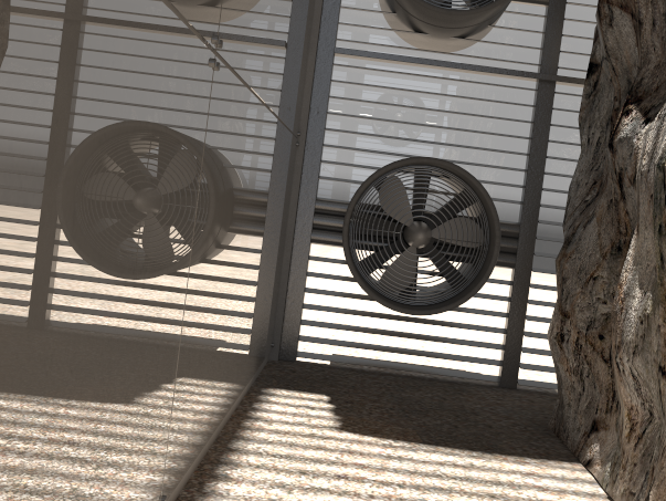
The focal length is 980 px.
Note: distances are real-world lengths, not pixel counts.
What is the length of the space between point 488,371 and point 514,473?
4051 mm

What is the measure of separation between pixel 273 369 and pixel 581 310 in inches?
148

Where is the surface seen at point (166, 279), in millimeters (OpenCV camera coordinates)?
(-764, 131, 4532)

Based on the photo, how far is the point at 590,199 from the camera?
28.9 feet

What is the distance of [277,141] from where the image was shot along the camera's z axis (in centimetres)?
880

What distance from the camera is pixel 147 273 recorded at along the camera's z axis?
4.12 metres

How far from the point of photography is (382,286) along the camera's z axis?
404 inches

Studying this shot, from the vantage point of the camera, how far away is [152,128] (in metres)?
3.87

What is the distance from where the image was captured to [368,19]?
11.3 metres

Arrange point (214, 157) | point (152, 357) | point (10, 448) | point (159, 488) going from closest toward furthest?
point (10, 448) → point (152, 357) → point (159, 488) → point (214, 157)

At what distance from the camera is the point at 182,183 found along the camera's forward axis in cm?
463

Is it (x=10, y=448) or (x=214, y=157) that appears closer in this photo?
(x=10, y=448)

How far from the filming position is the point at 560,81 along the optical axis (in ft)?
35.9

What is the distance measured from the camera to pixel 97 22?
9.74 feet

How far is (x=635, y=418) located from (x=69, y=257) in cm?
497

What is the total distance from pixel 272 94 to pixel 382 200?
2817mm

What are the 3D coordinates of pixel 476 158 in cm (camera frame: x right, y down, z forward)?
(167, -106, 1128)

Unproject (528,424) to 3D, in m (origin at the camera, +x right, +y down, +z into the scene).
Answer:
(1.87, 1.65, 9.31)

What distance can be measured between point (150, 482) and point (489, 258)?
586cm

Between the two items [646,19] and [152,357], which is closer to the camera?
[152,357]

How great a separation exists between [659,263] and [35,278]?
170 inches

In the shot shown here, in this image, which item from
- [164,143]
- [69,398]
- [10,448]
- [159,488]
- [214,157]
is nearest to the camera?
[10,448]

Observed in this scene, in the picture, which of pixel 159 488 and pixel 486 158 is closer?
pixel 159 488
